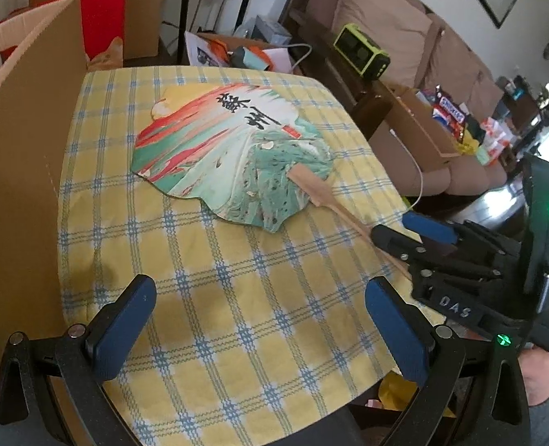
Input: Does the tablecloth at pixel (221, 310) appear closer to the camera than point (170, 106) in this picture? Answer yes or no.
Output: Yes.
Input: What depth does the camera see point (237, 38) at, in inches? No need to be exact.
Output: Looks like 24 inches.
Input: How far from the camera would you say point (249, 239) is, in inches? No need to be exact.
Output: Looks like 8 inches.
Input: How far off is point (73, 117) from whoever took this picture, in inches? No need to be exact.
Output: About 7 inches from the camera.
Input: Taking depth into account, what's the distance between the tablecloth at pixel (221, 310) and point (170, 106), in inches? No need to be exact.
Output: They're about 8 inches apart.
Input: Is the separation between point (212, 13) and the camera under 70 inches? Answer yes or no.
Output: Yes.
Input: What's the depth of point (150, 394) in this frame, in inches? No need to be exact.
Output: Maybe 5 inches.
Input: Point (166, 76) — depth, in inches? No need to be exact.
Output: About 10 inches.
